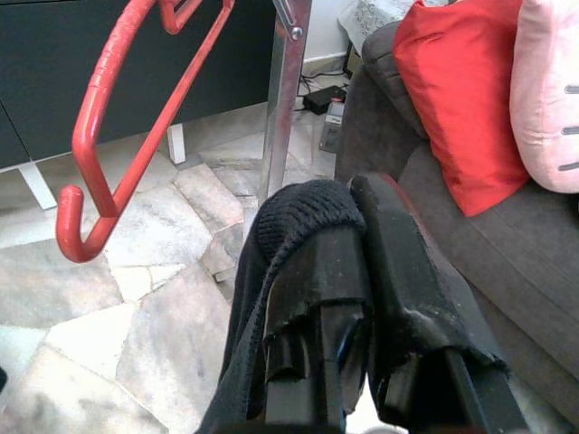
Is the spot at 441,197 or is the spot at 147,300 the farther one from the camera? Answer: spot at 147,300
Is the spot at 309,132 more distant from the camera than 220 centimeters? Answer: no
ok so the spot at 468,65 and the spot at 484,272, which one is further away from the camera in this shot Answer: spot at 484,272
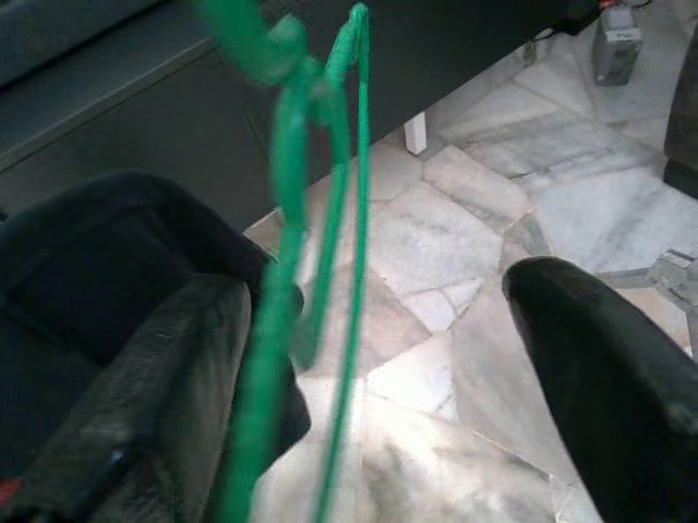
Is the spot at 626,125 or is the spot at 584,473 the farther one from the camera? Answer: spot at 626,125
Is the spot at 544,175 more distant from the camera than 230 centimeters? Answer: no
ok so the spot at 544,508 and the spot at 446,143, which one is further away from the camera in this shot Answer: spot at 446,143
